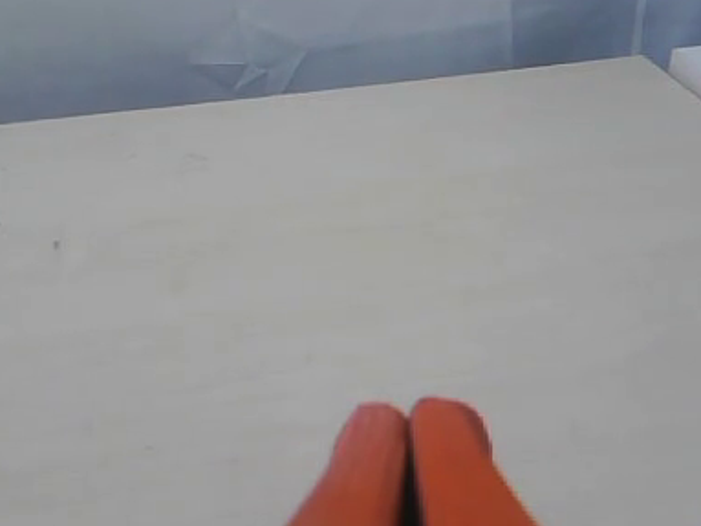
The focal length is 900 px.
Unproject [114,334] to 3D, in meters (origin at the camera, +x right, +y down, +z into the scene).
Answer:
(-0.112, 0.034, 0.444)

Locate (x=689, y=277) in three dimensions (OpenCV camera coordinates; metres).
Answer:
(0.171, 0.008, 0.447)

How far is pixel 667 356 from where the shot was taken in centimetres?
40.1

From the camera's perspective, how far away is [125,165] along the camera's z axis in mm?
589

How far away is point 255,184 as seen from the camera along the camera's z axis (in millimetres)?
558

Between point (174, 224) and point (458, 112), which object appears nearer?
point (174, 224)

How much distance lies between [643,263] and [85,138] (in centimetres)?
38.0

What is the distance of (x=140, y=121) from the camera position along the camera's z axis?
64.3cm

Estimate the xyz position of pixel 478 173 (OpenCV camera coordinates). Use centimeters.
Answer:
(7.9, -5.6, 55.3)

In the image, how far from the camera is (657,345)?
1.336 feet

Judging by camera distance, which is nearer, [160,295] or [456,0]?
[160,295]

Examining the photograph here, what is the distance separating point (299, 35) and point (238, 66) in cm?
5.2

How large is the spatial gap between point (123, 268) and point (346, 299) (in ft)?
0.410

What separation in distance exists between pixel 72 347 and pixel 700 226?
1.086 ft

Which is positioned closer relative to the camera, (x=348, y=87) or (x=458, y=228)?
(x=458, y=228)

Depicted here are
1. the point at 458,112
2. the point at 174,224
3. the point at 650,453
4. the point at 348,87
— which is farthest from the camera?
the point at 348,87

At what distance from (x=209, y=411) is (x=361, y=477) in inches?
12.15

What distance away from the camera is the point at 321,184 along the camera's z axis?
55.3cm

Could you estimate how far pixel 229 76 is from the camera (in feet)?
2.290

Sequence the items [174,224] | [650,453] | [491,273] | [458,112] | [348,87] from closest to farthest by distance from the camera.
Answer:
[650,453], [491,273], [174,224], [458,112], [348,87]

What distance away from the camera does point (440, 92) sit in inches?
25.88

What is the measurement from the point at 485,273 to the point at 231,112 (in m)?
0.267

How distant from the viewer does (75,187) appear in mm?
570
